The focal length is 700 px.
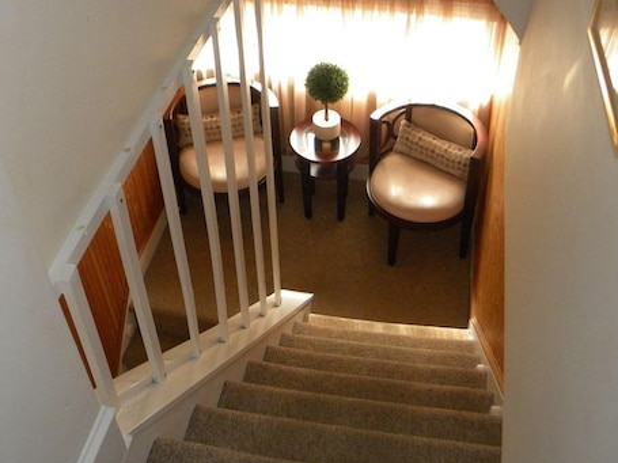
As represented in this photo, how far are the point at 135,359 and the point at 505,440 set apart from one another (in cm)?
256

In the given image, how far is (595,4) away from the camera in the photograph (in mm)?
1517

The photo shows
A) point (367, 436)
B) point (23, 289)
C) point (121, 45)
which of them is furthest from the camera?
point (367, 436)

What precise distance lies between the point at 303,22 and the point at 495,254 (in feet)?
6.71

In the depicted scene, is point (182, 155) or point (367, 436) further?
point (182, 155)

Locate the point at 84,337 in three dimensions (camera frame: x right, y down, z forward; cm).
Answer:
(-52, 25, 161)

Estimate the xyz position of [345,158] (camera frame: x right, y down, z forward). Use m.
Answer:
(0.23, -0.46, 4.39)

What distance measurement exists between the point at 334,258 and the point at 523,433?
286 centimetres

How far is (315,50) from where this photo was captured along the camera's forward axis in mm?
4577

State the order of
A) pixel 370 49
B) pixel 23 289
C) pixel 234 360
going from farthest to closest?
1. pixel 370 49
2. pixel 234 360
3. pixel 23 289

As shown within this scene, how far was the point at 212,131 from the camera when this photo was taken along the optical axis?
4.56 meters

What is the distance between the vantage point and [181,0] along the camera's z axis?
6.57ft

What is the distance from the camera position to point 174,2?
196 centimetres

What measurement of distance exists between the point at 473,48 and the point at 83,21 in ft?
10.8

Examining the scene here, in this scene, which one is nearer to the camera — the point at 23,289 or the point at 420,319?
the point at 23,289

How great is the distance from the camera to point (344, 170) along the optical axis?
451 centimetres

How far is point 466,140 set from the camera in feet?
14.2

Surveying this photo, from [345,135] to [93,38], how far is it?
3.15m

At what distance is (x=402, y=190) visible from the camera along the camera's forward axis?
4.27 meters

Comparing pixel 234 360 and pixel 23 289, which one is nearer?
pixel 23 289

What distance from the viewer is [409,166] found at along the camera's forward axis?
440 cm

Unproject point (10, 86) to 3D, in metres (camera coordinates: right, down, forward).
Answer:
(-0.53, -0.26, 1.20)

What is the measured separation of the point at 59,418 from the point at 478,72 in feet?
11.8
